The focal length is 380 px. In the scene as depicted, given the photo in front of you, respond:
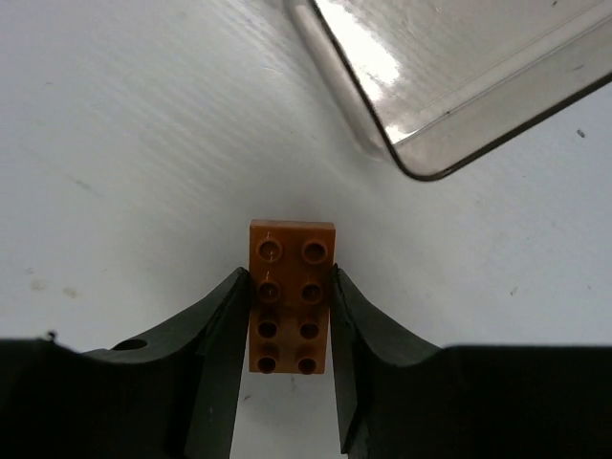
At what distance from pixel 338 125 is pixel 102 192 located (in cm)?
10.5

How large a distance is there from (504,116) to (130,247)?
0.562 ft

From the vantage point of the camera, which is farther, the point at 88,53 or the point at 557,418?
the point at 88,53

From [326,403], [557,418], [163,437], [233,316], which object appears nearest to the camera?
[557,418]

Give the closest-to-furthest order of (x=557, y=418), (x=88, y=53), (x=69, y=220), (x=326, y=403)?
(x=557, y=418)
(x=88, y=53)
(x=69, y=220)
(x=326, y=403)

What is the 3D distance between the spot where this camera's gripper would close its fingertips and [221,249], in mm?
40

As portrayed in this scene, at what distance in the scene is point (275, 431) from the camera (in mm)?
204

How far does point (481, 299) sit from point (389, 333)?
0.383ft

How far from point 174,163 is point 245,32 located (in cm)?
6.0

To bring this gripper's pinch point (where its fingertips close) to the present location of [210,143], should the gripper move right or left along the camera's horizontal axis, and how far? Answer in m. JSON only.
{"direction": "left", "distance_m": 0.033}

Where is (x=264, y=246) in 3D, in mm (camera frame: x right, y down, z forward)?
(-16, 4, 140)

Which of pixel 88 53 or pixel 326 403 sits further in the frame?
pixel 326 403

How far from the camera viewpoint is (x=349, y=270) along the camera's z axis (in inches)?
6.85

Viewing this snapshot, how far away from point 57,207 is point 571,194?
0.227 metres

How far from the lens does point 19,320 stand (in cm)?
18.1

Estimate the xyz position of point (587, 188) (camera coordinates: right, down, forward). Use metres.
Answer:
(0.124, -0.020, 0.163)

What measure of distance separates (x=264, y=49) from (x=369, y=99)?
4.6 centimetres

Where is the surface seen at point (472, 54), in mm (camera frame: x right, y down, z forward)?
(65, -71, 145)

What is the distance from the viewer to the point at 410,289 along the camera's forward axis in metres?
0.177

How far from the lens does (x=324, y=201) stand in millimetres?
164

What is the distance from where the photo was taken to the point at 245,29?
0.467 ft

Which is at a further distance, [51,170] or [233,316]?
[51,170]

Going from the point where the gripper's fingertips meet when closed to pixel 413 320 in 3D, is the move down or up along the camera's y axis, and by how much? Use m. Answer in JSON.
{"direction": "down", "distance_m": 0.025}

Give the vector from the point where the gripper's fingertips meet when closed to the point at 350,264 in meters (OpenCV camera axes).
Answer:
(0.027, -0.003, 0.024)

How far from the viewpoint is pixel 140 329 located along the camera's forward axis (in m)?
0.183

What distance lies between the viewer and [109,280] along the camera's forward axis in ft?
0.574

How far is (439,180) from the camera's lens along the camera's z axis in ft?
0.528
